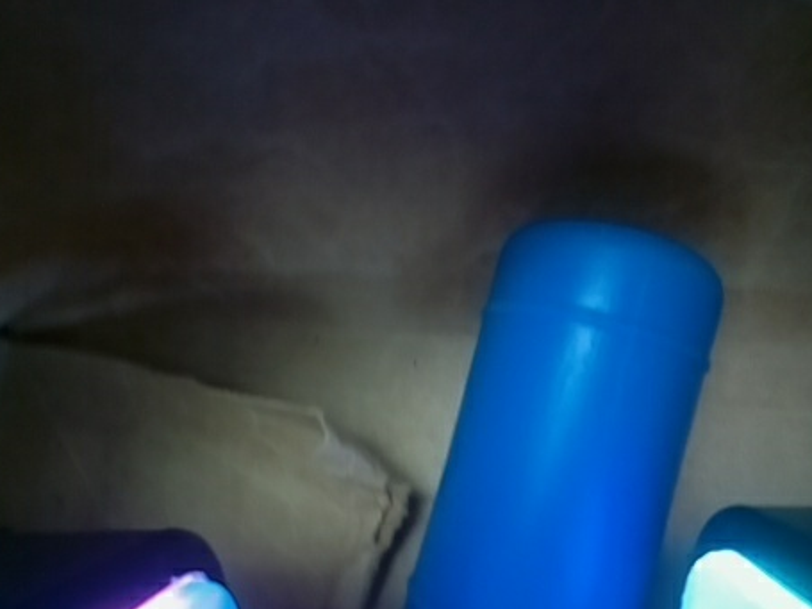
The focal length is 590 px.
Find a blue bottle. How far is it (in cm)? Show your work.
Position in the image: (604, 313)
Endpoints: (442, 484), (660, 539)
Size in pixels = sqrt((660 - 442)^2 + (539 - 484)^2) = 225 px
Actual size: about 3.0 cm
Distance = focal length * actual size / size in pixels = 590 * 3.0 / 225 = 7.9 cm
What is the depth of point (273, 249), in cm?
10.6
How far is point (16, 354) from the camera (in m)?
0.12
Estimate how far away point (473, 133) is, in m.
0.09
